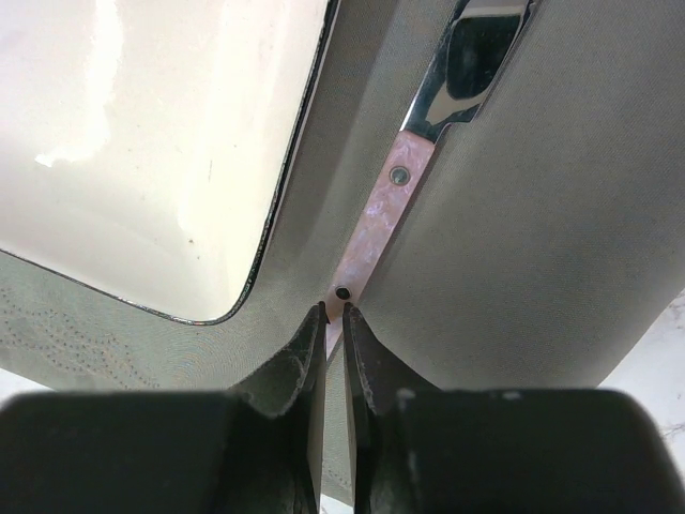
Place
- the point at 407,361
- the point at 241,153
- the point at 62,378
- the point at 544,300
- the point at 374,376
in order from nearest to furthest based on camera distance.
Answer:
the point at 374,376
the point at 241,153
the point at 544,300
the point at 407,361
the point at 62,378

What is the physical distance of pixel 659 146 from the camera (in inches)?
4.34

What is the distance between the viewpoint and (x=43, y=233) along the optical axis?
0.142 meters

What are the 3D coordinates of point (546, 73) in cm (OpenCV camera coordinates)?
(5.4, -4.8, 10.8)

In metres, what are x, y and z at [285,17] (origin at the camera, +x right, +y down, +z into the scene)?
(-0.013, -0.055, 0.096)

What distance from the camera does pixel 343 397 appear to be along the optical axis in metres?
0.174

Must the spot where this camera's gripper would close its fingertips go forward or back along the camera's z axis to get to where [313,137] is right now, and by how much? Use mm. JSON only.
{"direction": "back", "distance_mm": 20}

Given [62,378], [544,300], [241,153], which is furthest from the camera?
[62,378]

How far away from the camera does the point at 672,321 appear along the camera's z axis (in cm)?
13.6

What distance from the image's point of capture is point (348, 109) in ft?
0.403

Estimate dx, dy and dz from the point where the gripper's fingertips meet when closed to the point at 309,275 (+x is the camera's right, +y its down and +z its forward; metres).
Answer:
(-0.009, -0.014, 0.003)

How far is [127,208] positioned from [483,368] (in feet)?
0.456

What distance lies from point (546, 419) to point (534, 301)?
0.382 ft

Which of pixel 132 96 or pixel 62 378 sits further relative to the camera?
pixel 62 378

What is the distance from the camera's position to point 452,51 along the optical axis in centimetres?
11.0

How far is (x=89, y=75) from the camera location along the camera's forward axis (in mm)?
125

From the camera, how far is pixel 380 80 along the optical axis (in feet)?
0.385

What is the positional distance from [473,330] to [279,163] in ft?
0.294

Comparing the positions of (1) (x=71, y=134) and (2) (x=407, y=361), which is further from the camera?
(2) (x=407, y=361)

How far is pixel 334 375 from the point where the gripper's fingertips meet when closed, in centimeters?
3.4

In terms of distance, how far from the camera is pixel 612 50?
0.103 m

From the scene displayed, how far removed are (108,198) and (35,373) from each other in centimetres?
13.0

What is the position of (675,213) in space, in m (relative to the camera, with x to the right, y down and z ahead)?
(0.095, -0.013, 0.118)

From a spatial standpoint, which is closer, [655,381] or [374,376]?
[374,376]

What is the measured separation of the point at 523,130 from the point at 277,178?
0.226 ft

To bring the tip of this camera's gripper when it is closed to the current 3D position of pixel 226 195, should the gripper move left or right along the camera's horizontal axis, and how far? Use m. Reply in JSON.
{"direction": "left", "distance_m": 0.032}

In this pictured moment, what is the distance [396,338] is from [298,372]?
0.245 ft
